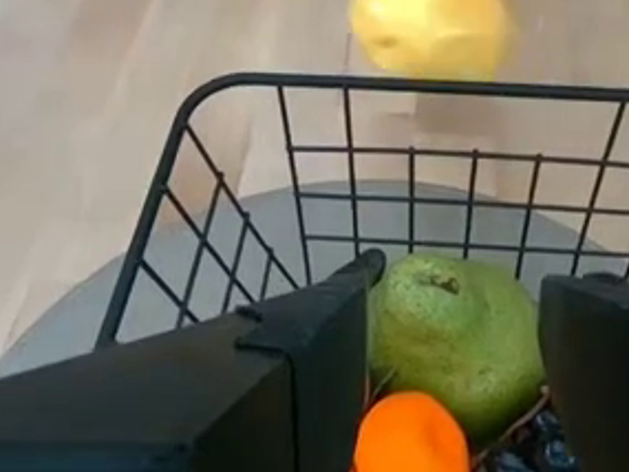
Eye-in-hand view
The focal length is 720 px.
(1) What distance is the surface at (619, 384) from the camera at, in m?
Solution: 0.083 m
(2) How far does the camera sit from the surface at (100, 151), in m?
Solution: 0.425 m
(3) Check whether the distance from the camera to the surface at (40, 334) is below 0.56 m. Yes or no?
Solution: yes
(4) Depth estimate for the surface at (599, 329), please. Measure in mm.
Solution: 88 mm
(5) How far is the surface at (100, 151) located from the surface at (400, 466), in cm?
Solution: 27.1 cm
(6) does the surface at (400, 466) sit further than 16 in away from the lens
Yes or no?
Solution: no
